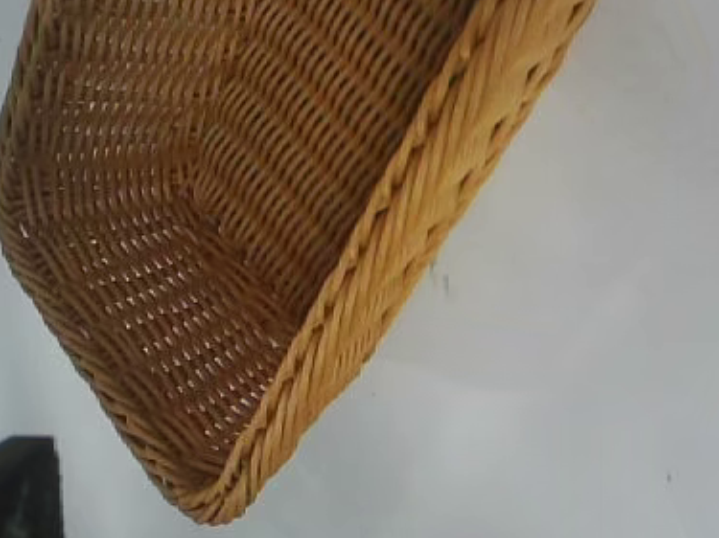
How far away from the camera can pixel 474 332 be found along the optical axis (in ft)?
1.18

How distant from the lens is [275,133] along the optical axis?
404 millimetres

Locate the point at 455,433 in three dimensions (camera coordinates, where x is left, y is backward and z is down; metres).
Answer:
(-0.038, -0.376, 0.065)

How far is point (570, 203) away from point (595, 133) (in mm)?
26

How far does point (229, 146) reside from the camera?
42.5 cm

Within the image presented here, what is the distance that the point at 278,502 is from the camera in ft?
1.52

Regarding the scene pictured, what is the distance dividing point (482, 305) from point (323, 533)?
0.507 ft

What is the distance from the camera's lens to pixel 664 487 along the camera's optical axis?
31.6 cm

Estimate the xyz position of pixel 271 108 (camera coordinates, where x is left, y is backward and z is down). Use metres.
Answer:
(0.036, -0.403, -0.066)

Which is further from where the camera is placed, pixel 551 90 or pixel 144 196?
pixel 144 196

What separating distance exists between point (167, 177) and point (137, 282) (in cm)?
5.4

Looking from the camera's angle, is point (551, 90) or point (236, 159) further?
point (236, 159)

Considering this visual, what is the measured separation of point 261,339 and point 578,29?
19.7cm

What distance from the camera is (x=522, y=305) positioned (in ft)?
1.12

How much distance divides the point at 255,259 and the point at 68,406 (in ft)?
0.74

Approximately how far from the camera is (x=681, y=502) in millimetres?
313

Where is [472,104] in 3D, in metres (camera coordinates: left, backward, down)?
(-0.030, -0.255, -0.043)

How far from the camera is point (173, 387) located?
15.45 inches

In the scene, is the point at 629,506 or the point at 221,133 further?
the point at 221,133

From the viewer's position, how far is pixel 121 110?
16.07 inches

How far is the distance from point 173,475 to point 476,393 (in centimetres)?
11.6
